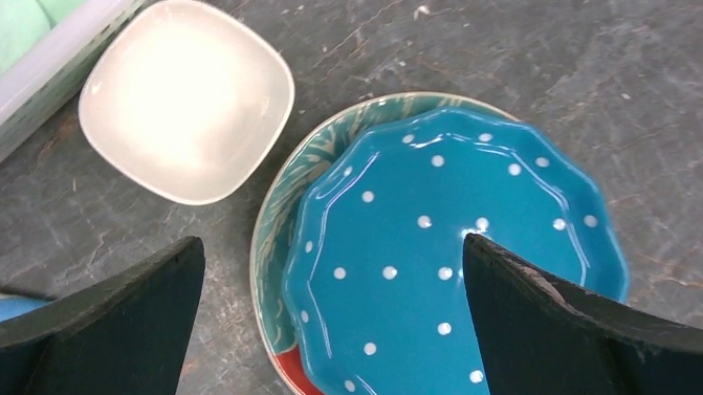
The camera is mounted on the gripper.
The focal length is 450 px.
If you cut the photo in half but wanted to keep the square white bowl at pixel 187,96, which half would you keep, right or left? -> Left
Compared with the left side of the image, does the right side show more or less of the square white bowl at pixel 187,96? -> Less
